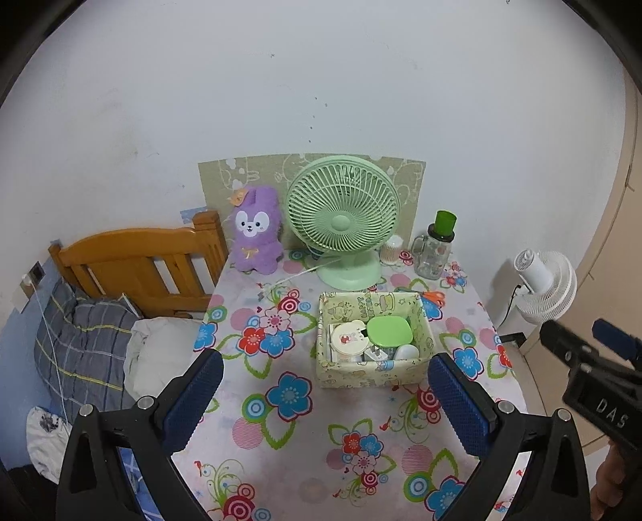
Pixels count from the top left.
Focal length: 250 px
Prompt: Compute the depth of the flower-print tabletop at x=281, y=440 in camera coordinates. Roughly is fine.
Response: 34 cm.

Prompt: Can you tell if the mint-green desk fan at x=343, y=219 is closer to the camera than the green cap at x=445, y=223? (Y/N)
Response: Y.

Prompt: How far does the green cap at x=445, y=223 sit from the round white bear-print case at x=349, y=338? Roughly is fine.
Response: 35 cm.

Prompt: Compared with the purple plush rabbit at x=257, y=230, is the green rounded-rectangle lid at x=390, y=329 closer to the camera? (Y/N)
Response: Y.

